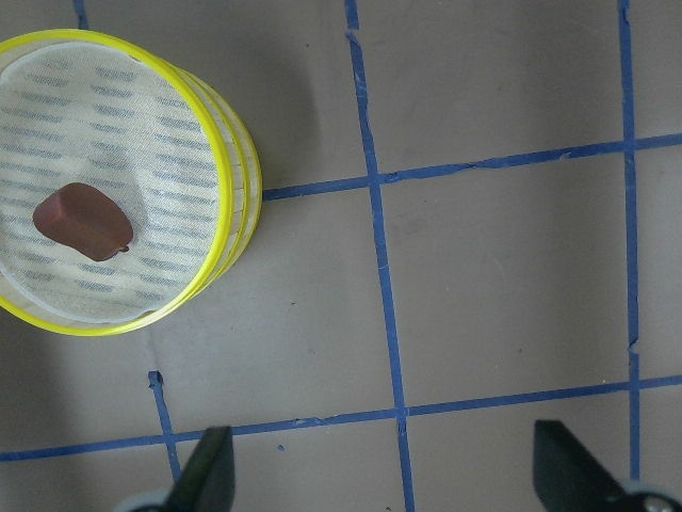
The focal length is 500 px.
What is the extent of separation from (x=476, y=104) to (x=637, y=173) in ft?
0.54

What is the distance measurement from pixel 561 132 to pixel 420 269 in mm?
179

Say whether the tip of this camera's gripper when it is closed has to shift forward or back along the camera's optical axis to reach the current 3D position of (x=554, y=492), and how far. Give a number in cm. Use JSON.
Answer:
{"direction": "back", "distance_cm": 2.9}

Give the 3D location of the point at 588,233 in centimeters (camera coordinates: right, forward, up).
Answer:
(23.3, 47.0, 2.2)

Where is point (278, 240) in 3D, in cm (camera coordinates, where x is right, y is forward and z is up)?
(-6.2, 48.0, 1.5)

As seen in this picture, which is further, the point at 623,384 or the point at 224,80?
the point at 623,384

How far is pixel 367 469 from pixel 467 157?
0.34 m

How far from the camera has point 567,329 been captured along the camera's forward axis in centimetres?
48.9

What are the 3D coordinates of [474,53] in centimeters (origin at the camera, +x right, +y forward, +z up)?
(11.7, 44.2, 18.0)

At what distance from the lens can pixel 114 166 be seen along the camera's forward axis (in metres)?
0.38

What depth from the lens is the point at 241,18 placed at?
442mm

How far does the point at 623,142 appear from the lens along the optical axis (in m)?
0.45

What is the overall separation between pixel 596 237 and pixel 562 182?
0.206 ft

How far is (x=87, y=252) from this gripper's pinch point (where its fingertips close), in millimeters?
302

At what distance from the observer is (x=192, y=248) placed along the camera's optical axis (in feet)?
1.29

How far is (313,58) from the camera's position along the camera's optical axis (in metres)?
0.45

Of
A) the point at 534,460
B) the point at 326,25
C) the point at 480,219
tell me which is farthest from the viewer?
the point at 480,219

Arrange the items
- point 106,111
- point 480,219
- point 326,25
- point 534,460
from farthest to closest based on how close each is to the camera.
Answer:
point 480,219
point 326,25
point 106,111
point 534,460

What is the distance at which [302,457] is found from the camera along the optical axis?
523 millimetres

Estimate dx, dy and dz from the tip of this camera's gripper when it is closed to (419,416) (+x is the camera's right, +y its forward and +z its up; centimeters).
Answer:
(6.7, 35.0, -10.8)

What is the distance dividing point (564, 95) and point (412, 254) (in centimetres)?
19.7

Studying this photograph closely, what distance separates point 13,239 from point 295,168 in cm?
24.1

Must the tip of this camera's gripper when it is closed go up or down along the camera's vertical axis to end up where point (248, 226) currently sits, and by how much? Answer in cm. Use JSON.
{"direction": "up", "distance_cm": 8.4}

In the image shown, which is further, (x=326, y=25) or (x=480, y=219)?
(x=480, y=219)

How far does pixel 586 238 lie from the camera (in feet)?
1.54

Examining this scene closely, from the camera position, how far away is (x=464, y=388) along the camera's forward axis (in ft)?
1.65

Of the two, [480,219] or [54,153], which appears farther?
[480,219]
